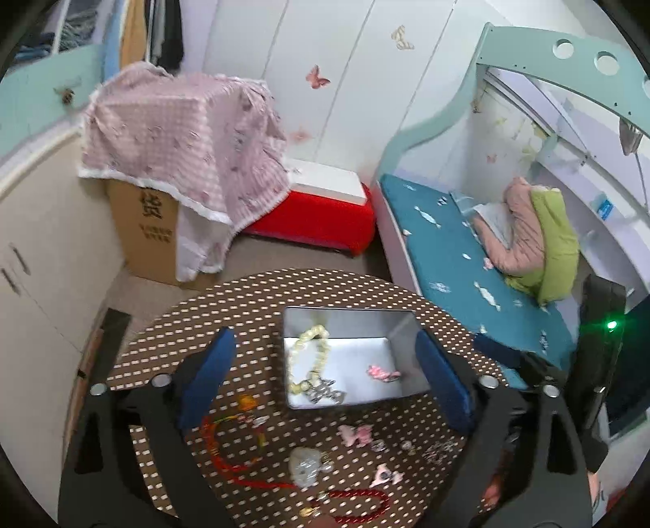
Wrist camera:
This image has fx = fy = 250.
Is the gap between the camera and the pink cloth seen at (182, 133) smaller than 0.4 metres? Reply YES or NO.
NO

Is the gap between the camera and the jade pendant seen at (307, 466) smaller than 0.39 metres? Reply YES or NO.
YES

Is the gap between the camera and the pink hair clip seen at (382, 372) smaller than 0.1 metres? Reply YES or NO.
NO

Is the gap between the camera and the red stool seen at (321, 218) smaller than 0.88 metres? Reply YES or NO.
NO

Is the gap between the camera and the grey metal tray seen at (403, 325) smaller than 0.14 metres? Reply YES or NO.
NO

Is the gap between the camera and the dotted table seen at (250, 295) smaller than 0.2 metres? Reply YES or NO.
NO

